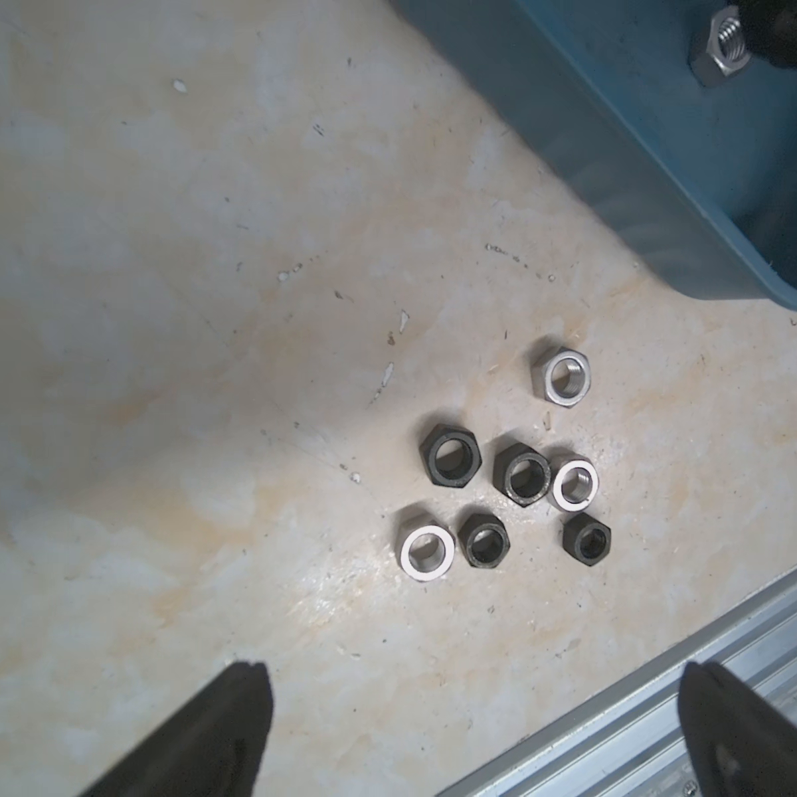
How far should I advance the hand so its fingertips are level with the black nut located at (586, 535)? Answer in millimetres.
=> About 111 millimeters.
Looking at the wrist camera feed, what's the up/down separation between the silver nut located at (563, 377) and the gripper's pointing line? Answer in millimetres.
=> 12 millimeters up.
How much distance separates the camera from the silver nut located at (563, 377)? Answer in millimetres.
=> About 207 millimeters.
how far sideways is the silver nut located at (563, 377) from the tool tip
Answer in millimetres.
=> 48 millimeters to the right.
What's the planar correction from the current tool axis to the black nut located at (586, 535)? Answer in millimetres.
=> 61 millimeters to the right, 58 millimeters down.
